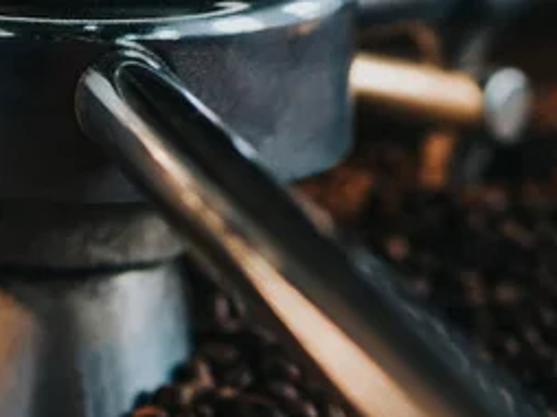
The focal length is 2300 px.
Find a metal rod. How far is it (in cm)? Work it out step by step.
Location: (446, 95)
Edges: (351, 75), (529, 113)
Span in pixels = sqrt((529 - 351)^2 + (113 - 75)^2) = 182 px
True span ≈ 5.0 cm
Distance from the camera = focal length * true span / span in pixels = 2300 * 5.0 / 182 = 63.2 cm
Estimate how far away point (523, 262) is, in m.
0.64
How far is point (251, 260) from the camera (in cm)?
44.0
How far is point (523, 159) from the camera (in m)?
0.71
